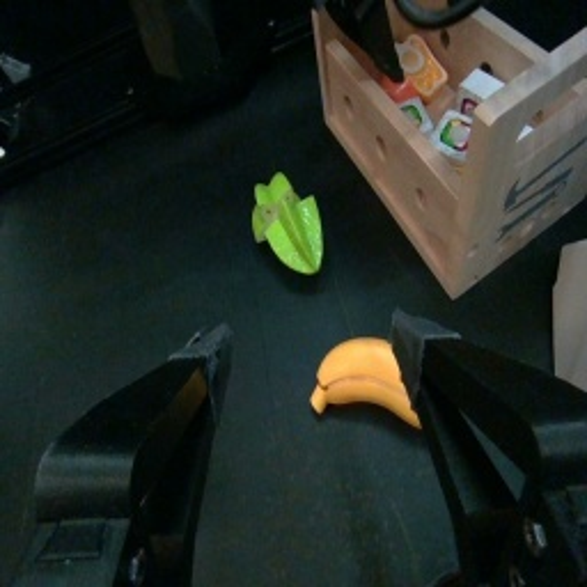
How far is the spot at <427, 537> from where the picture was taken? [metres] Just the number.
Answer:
0.206
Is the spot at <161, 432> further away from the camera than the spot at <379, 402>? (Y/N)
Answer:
N.
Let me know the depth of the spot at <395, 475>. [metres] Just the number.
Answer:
0.224
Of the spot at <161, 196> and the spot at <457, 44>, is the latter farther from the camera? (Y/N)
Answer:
N.
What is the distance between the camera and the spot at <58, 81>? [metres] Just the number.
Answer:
0.547
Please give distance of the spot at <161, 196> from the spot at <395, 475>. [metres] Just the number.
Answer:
0.313
